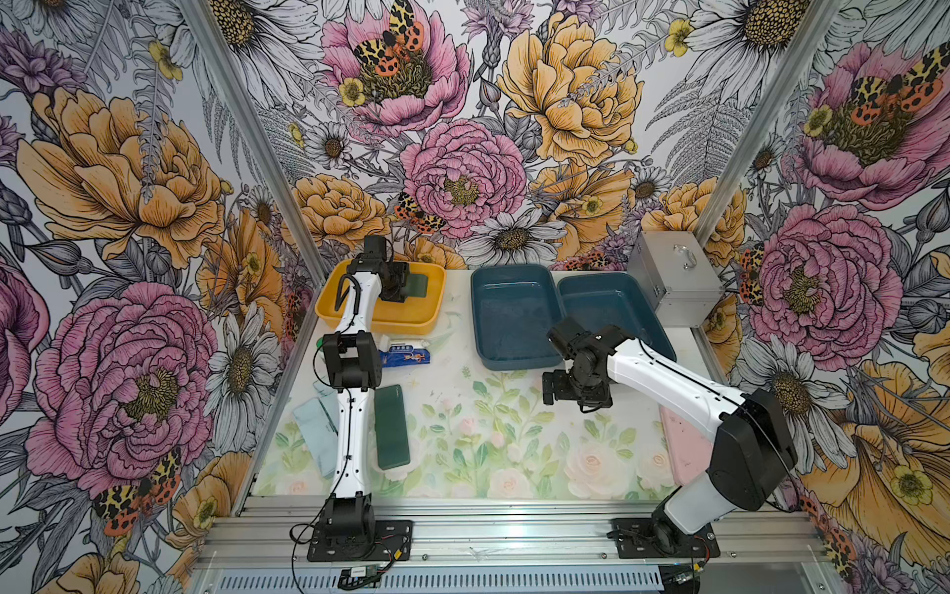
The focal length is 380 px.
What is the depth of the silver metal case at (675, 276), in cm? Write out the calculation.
Physical size ≈ 19.8 cm
Opposite edges: (644, 293), (706, 259)
Apparent size = √((706 − 644)² + (293 − 259)²) = 71 px
Depth = focal length × physical size ÷ apparent size = 380 × 19.8 ÷ 71 = 106.0 cm
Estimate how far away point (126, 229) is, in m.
0.59
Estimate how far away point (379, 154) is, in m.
0.96
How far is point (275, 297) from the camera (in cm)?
102.0
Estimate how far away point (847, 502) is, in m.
0.70
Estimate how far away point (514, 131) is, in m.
0.92
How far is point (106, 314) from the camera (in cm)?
55.9
